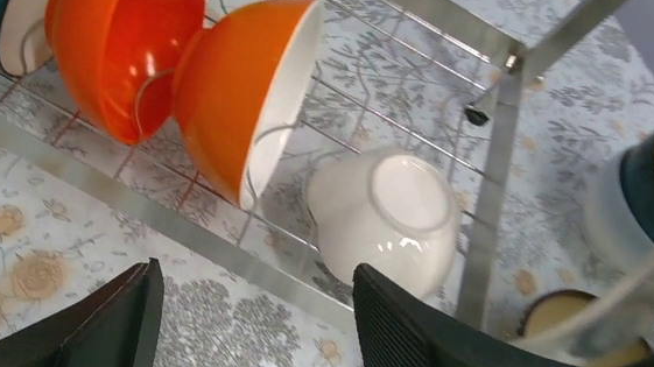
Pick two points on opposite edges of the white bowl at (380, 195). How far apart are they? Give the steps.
Actual span: about 8.4 cm
Opposite edges: (308, 203), (457, 233)
Apparent span = sqrt((457 - 308)^2 + (233 - 203)^2) = 152 px
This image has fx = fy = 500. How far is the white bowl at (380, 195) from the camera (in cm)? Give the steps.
Distance = focal length * actual span / apparent span = 500 * 8.4 / 152 = 27.6 cm
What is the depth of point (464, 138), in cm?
44.5
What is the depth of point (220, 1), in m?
0.43
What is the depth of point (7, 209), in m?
0.30
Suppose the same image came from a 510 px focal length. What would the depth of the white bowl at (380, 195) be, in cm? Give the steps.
Distance = focal length * actual span / apparent span = 510 * 8.4 / 152 = 28.2 cm
